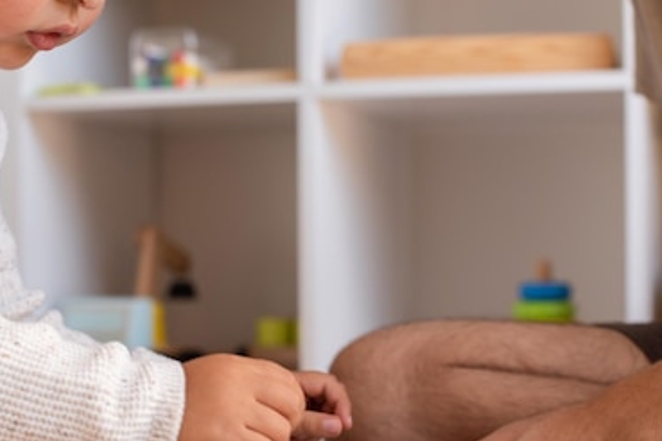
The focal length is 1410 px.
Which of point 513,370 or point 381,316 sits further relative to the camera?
point 381,316

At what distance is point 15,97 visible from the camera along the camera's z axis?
1896 millimetres

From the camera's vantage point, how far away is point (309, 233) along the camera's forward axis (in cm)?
178

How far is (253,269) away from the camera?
2.29 meters

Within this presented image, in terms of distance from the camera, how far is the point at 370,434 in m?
1.15

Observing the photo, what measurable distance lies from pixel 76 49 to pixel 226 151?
355mm

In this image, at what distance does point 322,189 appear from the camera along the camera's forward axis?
1.79 m

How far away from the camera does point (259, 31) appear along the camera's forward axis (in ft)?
7.50

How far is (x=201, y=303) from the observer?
231 centimetres

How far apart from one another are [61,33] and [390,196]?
1.16 meters

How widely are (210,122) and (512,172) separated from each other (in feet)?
1.54

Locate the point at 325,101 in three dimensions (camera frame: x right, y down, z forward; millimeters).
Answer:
(-7, -151, 1799)

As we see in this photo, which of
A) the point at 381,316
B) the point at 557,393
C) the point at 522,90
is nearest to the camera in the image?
the point at 557,393

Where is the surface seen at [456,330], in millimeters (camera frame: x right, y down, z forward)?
(104, 92, 1174)

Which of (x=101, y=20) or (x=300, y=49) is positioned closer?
(x=300, y=49)

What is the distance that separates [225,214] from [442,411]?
47.7 inches

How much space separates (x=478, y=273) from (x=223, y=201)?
1.42ft

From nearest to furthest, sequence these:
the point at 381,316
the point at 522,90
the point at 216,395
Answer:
the point at 216,395 < the point at 522,90 < the point at 381,316

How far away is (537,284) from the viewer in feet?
6.07

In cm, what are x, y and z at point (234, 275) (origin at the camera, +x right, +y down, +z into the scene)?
(-16, 9, 230)

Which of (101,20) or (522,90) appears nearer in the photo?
(522,90)

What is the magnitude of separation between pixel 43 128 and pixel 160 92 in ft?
0.61

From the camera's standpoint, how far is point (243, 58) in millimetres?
2287
